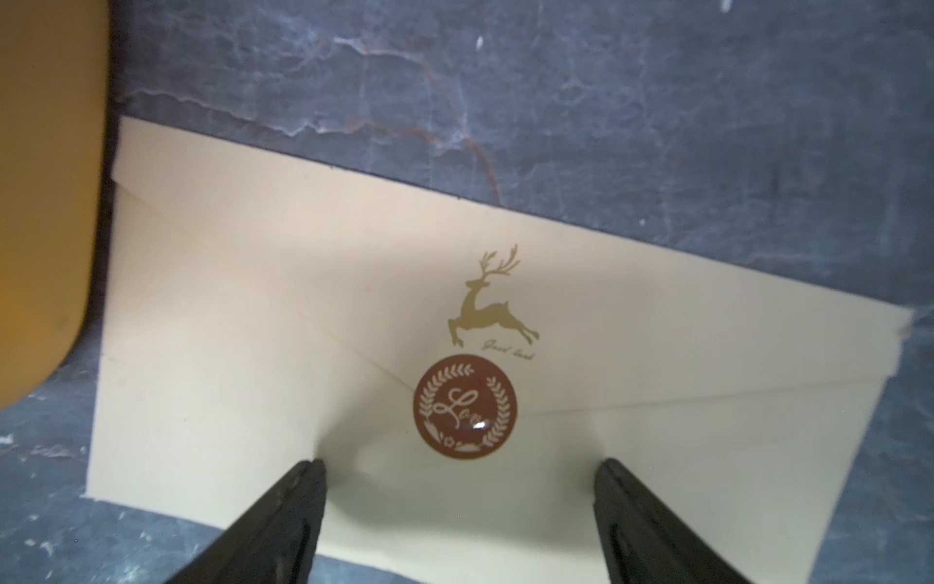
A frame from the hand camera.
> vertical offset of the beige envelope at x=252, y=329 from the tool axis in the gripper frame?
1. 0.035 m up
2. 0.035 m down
1. 0.035 m up
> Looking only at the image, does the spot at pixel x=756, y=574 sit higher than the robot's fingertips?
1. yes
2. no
2. no
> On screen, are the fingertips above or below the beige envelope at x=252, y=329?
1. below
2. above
1. below
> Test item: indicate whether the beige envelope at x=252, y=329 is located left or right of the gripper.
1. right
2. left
2. left
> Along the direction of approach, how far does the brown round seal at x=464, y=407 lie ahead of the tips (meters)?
0.009 m
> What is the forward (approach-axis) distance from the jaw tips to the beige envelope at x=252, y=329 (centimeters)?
1.8 cm
